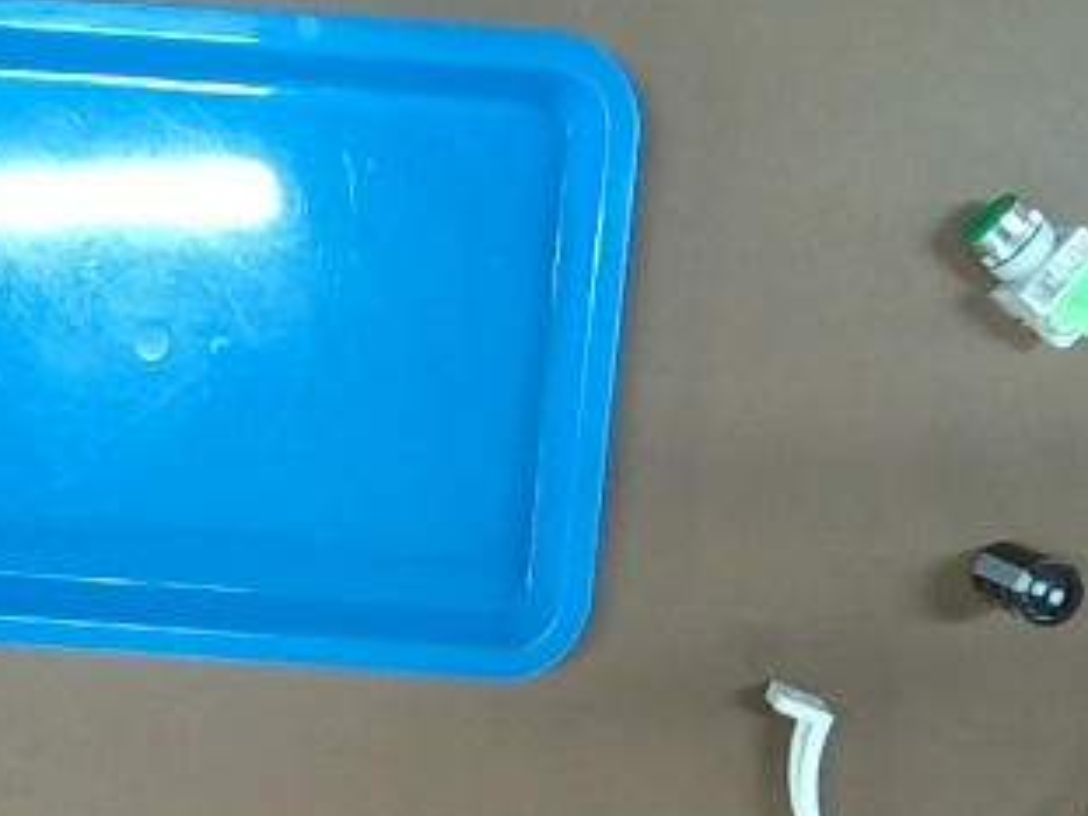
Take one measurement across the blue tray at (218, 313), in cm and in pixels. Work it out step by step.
Real span ≈ 26.0 cm
Edges: (188, 653), (231, 13)
Apparent span = √((231 − 188)² + (653 − 13)²) = 641 px
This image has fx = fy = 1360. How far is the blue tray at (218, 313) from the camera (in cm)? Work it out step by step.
Depth = focal length × real span ÷ apparent span = 1360 × 26.0 ÷ 641 = 55.2 cm
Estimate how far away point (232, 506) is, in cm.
60.0
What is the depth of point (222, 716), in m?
0.622
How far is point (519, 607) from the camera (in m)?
0.599
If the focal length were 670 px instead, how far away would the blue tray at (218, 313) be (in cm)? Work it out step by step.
Depth = focal length × real span ÷ apparent span = 670 × 26.0 ÷ 641 = 27.2 cm
